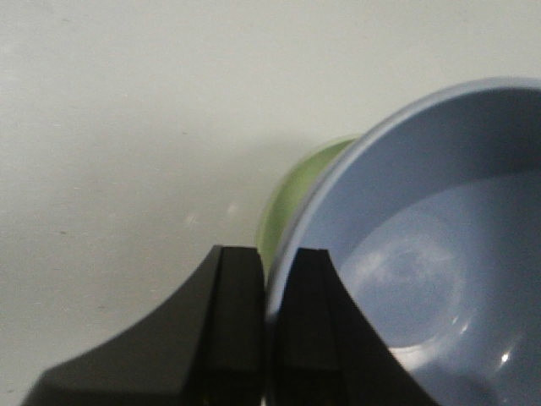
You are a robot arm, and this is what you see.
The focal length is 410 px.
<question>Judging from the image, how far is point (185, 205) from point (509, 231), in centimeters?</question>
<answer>17.5 cm</answer>
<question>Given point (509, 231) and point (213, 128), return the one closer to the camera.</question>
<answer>Point (509, 231)</answer>
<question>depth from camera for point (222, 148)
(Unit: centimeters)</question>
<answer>26.9 cm</answer>
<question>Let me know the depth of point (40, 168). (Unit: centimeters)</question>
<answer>23.8 cm</answer>
